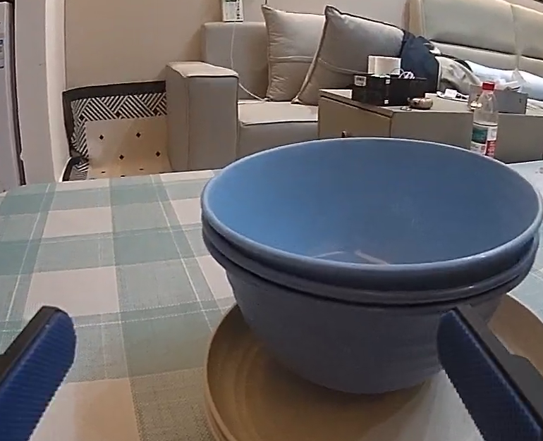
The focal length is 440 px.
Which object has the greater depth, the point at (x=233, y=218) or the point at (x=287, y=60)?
point at (x=287, y=60)
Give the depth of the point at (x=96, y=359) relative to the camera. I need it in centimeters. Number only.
25.2
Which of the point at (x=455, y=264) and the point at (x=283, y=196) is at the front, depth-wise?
point at (x=455, y=264)
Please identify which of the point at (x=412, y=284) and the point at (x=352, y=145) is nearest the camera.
point at (x=412, y=284)
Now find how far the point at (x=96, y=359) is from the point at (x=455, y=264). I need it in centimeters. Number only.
22.1
